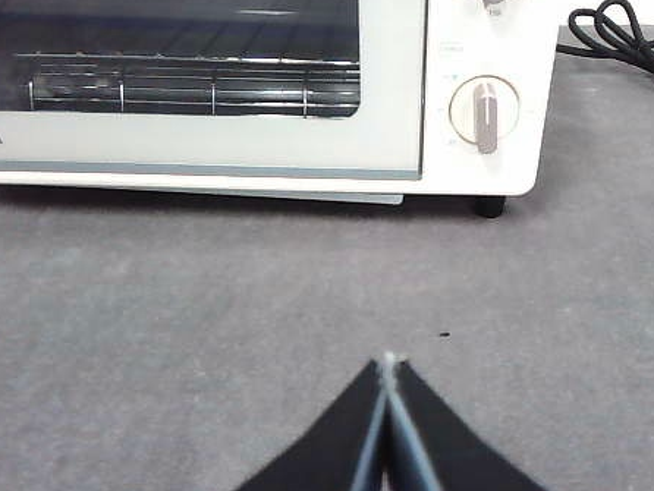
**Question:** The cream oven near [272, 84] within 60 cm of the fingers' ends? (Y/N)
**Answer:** Y

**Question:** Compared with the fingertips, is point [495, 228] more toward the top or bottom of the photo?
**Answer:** top

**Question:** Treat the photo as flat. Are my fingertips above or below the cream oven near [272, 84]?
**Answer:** below

